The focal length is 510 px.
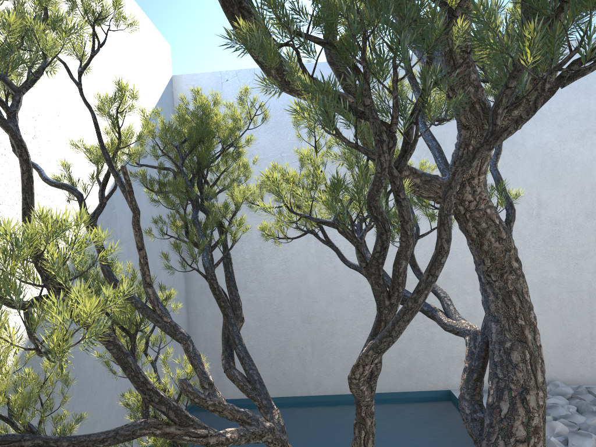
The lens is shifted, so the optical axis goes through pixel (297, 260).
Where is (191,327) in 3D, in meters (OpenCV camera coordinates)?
(-0.90, 0.56, 4.36)

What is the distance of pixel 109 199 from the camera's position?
2966 mm

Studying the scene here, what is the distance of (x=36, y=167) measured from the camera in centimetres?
145

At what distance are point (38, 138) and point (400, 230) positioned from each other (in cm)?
163

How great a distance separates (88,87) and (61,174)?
1.54 meters

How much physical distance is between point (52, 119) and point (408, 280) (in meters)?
2.86

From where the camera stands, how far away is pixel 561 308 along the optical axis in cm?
413

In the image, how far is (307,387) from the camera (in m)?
4.29

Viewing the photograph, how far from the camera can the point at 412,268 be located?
6.32 ft

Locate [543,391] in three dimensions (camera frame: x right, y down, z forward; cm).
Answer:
(61, 33, 129)

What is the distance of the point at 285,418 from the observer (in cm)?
389

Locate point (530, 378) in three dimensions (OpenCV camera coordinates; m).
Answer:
(0.58, 0.29, 1.28)

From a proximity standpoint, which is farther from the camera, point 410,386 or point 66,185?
point 410,386

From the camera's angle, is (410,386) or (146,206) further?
(410,386)

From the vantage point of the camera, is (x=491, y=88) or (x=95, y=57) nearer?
(x=491, y=88)

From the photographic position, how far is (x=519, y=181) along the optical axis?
415 cm

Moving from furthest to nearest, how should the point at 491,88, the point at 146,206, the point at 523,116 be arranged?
the point at 146,206 > the point at 491,88 > the point at 523,116

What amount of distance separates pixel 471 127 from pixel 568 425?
8.72 feet

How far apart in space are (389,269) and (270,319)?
3.51 ft

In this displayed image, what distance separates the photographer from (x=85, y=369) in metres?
2.57

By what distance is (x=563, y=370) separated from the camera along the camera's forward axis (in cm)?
414

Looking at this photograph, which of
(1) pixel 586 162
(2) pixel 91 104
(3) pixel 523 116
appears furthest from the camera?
(1) pixel 586 162

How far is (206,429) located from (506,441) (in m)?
0.72
